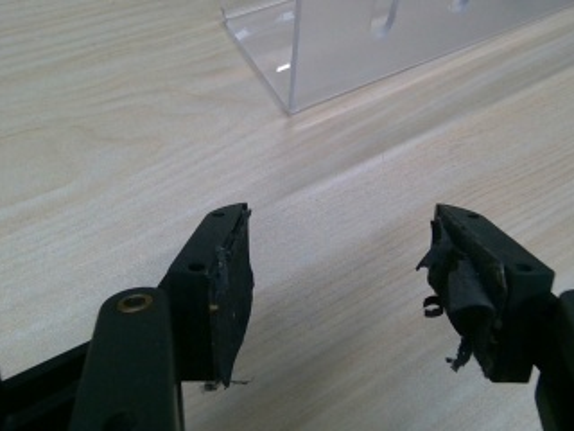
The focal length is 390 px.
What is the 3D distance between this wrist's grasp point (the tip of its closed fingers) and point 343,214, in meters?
0.037

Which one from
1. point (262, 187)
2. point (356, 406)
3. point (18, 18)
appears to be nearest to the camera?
point (356, 406)

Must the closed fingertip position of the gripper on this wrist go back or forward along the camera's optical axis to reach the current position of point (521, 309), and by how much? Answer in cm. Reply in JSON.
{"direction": "back", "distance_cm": 4.5}

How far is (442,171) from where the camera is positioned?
0.521 feet

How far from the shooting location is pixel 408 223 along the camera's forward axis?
147mm

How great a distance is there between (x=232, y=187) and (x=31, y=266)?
0.072 m

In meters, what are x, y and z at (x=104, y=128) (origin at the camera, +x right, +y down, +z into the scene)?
(-0.073, -0.035, 0.160)

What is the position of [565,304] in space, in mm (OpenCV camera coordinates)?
(46, 15, 61)

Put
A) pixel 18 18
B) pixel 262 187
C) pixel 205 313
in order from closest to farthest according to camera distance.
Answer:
pixel 205 313 → pixel 262 187 → pixel 18 18

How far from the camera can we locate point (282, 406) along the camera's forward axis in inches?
4.63

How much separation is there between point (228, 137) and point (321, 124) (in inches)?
1.58

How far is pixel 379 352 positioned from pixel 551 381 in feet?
0.216

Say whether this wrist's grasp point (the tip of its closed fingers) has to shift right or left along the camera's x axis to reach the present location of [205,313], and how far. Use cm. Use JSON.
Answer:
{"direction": "left", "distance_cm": 3.2}

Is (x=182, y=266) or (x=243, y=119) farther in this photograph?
(x=243, y=119)

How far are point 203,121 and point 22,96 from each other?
2.96 inches

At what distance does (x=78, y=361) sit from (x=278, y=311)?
0.072m

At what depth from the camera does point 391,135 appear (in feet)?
0.545

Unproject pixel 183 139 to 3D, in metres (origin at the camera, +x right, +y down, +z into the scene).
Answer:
(-0.042, -0.031, 0.160)

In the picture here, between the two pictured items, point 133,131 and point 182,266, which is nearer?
point 182,266

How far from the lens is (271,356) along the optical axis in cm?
12.4

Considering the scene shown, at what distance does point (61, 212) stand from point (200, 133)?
0.193ft

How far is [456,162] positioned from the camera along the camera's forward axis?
161 mm

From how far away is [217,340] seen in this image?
0.075 metres

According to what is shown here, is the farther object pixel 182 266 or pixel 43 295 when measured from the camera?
pixel 43 295

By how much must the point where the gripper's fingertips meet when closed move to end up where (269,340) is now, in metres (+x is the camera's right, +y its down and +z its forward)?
(-0.022, 0.034, 0.014)

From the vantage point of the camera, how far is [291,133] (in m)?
0.164

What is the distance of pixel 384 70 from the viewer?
175 millimetres
